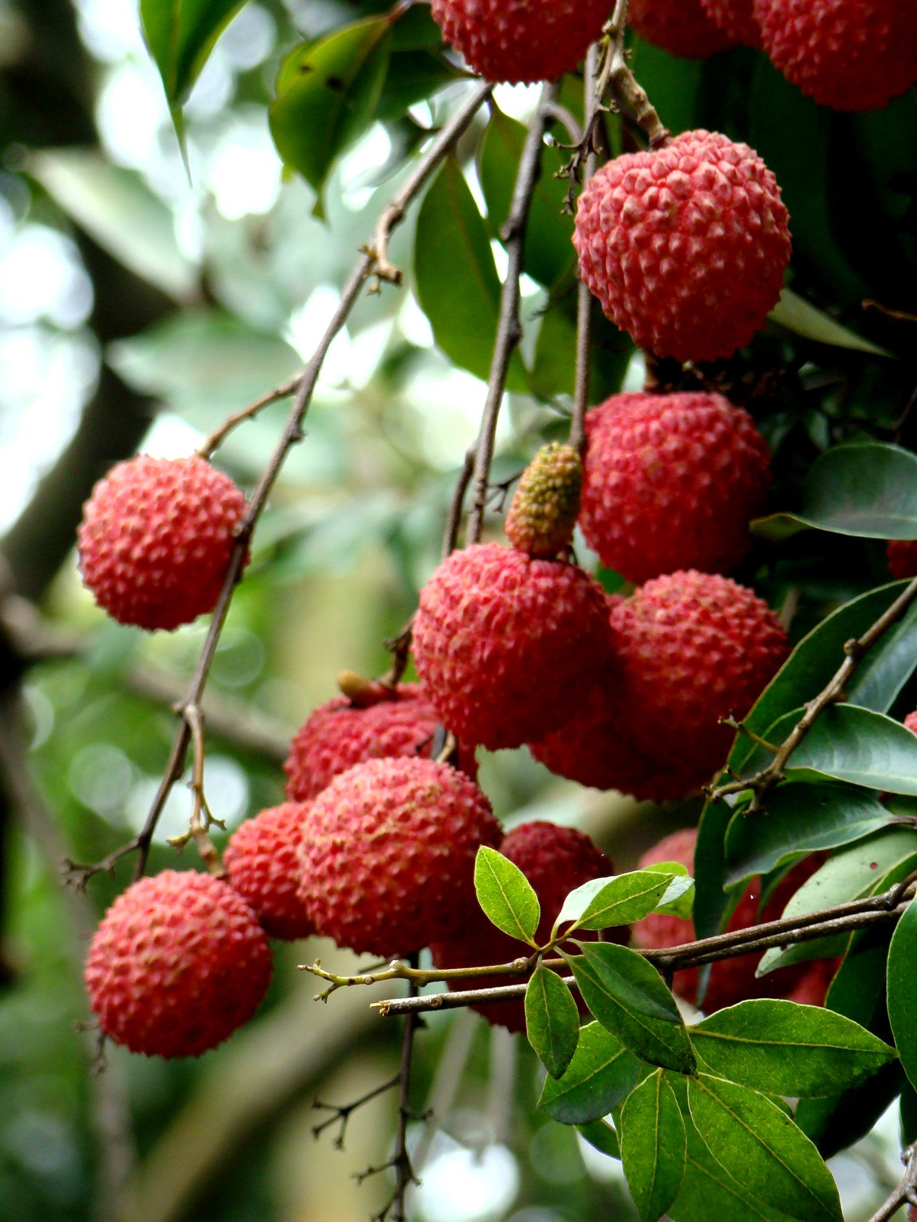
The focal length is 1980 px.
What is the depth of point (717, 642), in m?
0.322
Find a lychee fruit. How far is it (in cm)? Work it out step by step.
Location: (686, 246)
Opposite edges: (671, 141), (701, 358)
Size in pixels = sqrt((701 - 671)^2 + (358 - 141)^2) = 219 px
Actual size: about 3.2 cm
Depth = focal length * actual size / size in pixels = 1980 * 3.2 / 219 = 28.9 cm
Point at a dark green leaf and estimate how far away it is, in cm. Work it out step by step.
Location: (788, 1049)
Opposite edges: (689, 1034), (892, 1058)
Size in pixels = sqrt((892 - 689)^2 + (1058 - 1034)^2) = 204 px
Actual size: about 2.7 cm
Depth = focal length * actual size / size in pixels = 1980 * 2.7 / 204 = 26.2 cm
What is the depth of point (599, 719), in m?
0.338
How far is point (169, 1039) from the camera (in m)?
0.331
